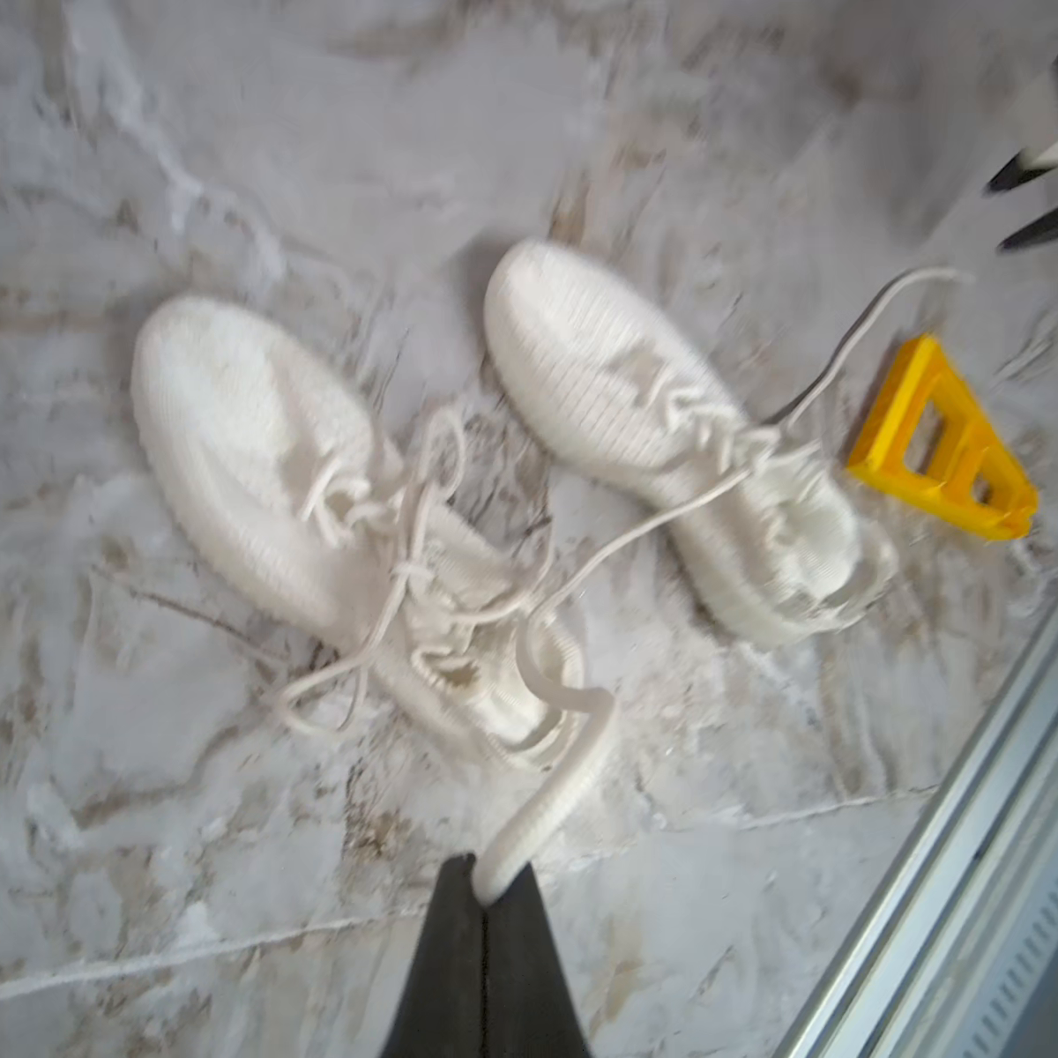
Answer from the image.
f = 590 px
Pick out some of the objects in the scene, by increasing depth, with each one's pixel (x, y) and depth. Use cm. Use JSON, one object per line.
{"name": "white shoe", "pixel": [282, 478], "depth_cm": 24.7}
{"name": "white shoe", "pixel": [762, 528], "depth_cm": 26.5}
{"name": "yellow plastic triangle", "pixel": [971, 480], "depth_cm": 37.4}

